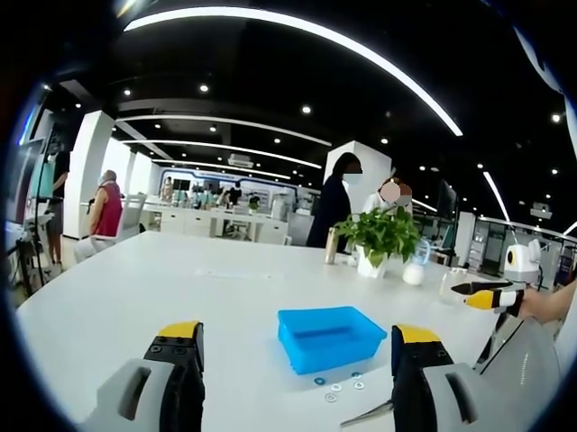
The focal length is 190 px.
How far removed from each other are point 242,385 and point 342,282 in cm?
55.5

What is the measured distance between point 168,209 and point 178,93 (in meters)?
1.97

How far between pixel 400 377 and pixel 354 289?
60.6 centimetres

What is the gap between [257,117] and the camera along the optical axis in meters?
2.90

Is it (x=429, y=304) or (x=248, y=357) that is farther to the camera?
(x=429, y=304)

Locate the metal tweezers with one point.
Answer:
[370, 414]

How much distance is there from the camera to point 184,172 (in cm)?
465.0

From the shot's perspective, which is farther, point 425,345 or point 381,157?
point 381,157

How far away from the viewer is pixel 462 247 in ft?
11.98

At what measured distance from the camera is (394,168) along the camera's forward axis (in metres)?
3.62

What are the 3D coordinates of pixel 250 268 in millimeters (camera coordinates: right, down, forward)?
(-183, 129, 679)

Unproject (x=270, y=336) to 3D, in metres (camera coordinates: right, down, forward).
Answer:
(-0.054, 0.192, 0.317)

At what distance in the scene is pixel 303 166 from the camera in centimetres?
512.9

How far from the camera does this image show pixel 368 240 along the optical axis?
2.480ft

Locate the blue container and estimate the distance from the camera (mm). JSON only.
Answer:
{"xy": [328, 334], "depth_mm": 344}

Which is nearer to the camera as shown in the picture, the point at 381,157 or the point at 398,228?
the point at 398,228

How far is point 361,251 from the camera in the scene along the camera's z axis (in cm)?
84.9

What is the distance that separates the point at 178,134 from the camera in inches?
143.59

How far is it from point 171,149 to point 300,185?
4129 millimetres
